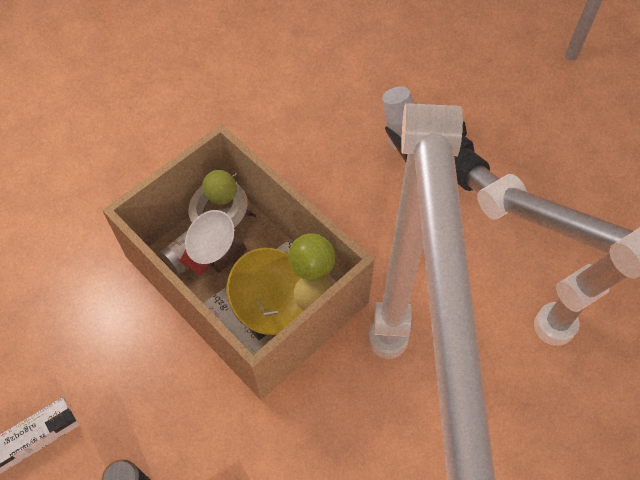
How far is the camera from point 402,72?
5.165 ft

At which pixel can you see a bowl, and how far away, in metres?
(266, 286), 1.273 metres

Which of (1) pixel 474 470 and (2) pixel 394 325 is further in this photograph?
(2) pixel 394 325

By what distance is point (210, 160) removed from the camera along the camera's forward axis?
4.341 ft

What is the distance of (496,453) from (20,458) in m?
0.77

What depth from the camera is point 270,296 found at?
1.27 meters

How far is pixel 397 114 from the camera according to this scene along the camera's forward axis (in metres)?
1.37

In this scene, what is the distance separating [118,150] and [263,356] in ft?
2.04

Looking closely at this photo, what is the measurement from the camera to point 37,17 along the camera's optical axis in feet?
5.45

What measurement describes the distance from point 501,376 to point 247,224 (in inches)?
21.31

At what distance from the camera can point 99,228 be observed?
138.8cm

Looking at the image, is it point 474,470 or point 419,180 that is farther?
point 419,180

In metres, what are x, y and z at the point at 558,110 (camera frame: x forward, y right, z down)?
(1.521, 0.501, -0.272)

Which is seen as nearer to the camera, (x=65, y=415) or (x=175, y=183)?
(x=65, y=415)

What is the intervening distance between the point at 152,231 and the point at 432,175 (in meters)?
0.75

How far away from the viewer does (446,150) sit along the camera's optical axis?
0.73 metres

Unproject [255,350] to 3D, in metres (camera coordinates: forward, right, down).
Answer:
(1.237, -0.110, 0.189)

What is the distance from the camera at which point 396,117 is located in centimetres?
137.1
